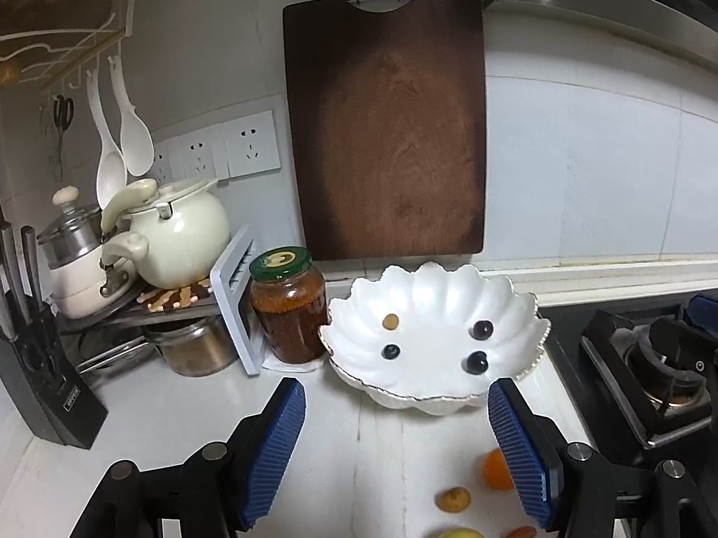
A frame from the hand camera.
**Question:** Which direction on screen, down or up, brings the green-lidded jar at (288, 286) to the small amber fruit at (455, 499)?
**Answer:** down

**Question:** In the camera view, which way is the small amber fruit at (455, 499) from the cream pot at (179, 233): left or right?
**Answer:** right

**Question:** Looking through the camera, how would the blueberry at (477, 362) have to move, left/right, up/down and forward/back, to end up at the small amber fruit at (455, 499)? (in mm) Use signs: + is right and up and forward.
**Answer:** [-47, -99, -145]

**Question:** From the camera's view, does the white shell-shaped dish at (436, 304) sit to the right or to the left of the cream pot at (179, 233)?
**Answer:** right

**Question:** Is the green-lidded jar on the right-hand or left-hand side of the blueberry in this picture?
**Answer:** left

